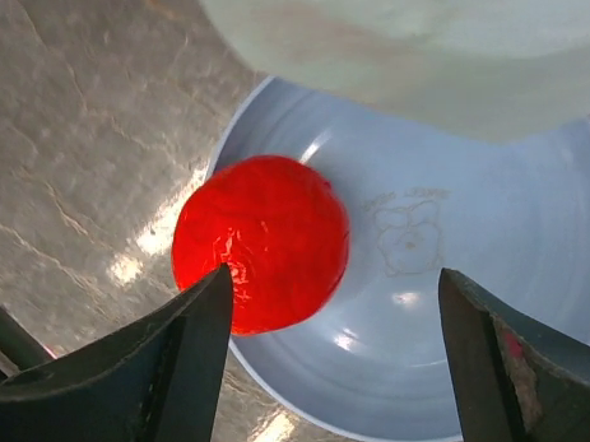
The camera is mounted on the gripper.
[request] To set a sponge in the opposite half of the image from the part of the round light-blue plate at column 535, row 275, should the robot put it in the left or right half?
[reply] left
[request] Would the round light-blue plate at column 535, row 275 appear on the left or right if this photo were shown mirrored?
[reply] left
